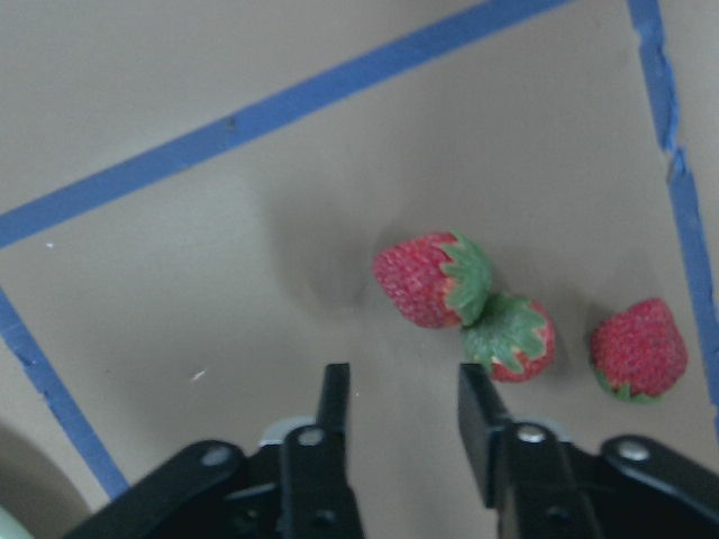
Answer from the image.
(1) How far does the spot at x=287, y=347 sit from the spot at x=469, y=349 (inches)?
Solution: approximately 2.6 in
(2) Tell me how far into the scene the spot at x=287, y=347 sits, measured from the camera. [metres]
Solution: approximately 0.191 m
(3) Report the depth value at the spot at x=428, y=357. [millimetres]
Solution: approximately 197 mm
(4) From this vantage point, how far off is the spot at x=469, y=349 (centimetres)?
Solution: approximately 18.1 cm
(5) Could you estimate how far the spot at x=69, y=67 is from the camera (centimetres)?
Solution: approximately 16.0 cm
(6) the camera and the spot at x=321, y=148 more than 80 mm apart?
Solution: yes
